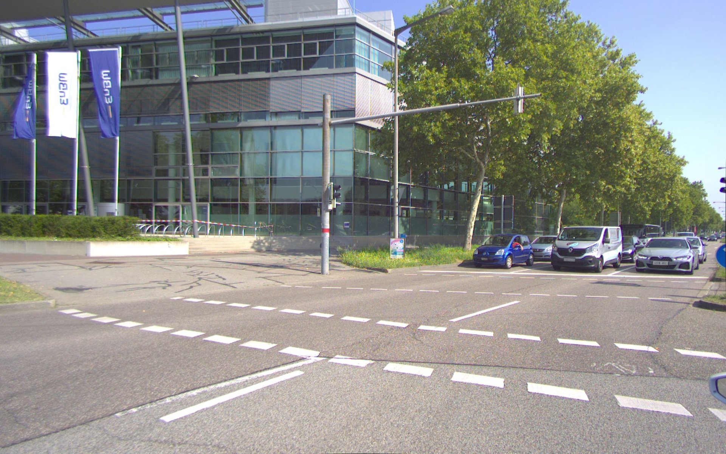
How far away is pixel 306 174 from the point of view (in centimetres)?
2905

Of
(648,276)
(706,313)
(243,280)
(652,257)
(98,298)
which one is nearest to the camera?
(706,313)

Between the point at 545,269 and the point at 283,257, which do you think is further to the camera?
the point at 283,257

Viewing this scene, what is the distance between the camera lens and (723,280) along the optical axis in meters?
11.9

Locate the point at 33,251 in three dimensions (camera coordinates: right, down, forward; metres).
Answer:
(-15.48, 0.96, 17.32)

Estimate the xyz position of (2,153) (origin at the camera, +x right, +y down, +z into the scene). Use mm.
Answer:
(-32887, -6654, 33701)

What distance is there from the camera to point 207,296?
8748 millimetres

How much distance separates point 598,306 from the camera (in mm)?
7892

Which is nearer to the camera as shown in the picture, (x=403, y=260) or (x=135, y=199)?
(x=403, y=260)

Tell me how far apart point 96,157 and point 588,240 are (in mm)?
36995

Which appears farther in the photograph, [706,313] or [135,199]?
[135,199]

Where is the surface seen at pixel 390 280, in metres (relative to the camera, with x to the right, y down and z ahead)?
(0.77, 1.52, 11.52)

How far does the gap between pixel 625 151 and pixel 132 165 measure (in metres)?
40.0

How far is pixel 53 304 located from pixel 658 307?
12329 millimetres

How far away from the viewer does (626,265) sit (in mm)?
17327

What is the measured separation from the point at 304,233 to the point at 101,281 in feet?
61.3

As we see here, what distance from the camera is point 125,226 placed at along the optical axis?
60.4 ft

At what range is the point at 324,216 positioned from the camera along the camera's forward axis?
1340 centimetres

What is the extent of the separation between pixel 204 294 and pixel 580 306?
830 centimetres

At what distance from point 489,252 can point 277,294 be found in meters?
11.0

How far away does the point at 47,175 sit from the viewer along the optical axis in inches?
1297

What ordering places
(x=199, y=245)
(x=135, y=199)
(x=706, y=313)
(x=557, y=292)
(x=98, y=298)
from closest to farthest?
(x=706, y=313)
(x=98, y=298)
(x=557, y=292)
(x=199, y=245)
(x=135, y=199)

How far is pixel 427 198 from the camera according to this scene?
1854 inches
